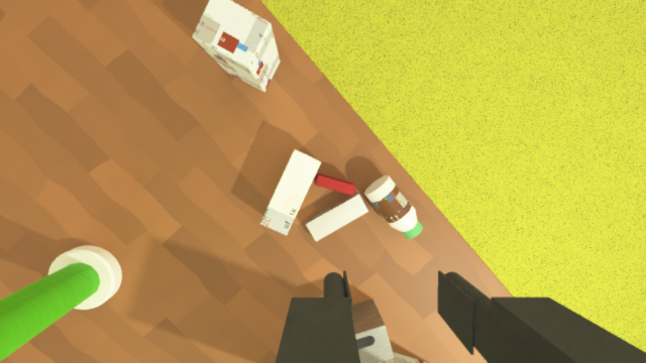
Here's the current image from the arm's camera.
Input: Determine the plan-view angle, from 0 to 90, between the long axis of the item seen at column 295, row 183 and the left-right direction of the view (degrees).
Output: 65°
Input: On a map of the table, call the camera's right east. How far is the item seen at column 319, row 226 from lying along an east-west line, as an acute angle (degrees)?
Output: 30°
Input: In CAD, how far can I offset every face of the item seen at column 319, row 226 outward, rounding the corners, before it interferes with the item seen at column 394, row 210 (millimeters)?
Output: 7 mm
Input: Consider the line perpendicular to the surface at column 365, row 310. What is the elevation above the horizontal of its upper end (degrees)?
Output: 0°
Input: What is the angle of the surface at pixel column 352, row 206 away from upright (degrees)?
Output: 89°
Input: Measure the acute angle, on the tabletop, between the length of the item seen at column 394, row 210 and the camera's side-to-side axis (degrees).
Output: 51°
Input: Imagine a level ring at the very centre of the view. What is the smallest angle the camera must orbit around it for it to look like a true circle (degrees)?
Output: 8°
